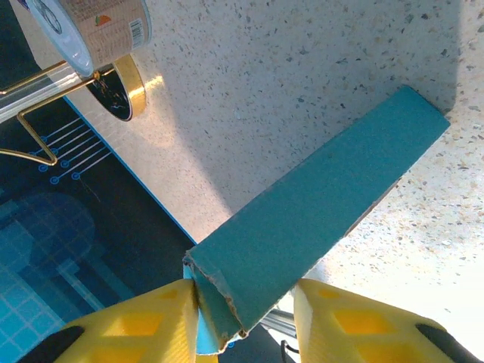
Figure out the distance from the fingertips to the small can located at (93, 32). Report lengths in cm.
Straight-line range from the fingertips to the small can located at (93, 32): 22.5 centimetres.

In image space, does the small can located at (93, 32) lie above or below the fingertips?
The small can located at (93, 32) appears above the fingertips in the frame.

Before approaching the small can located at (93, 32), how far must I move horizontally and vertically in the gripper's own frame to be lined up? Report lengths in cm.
Aligning the claw with the small can located at (93, 32) in the tool frame takes 11.4 centimetres to the left and 7.8 centimetres up.

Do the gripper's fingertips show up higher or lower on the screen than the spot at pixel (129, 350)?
In the picture, the gripper's fingertips appear higher than the spot at pixel (129, 350).

